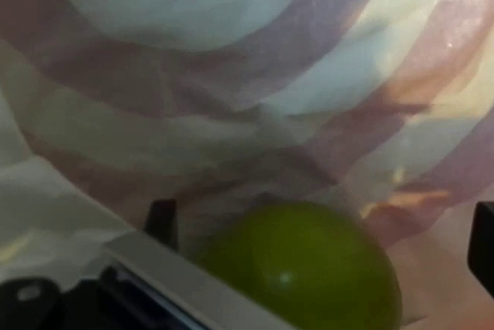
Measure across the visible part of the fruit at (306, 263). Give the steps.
True size ≈ 6.1 cm
Edges: (238, 220), (399, 321)
Size in the image = √((399 − 238)² + (321 − 220)²) = 190 px
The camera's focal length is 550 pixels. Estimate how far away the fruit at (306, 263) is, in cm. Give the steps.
Depth = focal length × true size / size in the image = 550 × 6.1 / 190 = 17.7 cm
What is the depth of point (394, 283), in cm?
18.0
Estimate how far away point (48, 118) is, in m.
0.181
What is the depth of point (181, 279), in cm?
10.3
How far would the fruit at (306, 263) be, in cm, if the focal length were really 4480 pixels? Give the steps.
Depth = focal length × true size / size in the image = 4480 × 6.1 / 190 = 143.8 cm
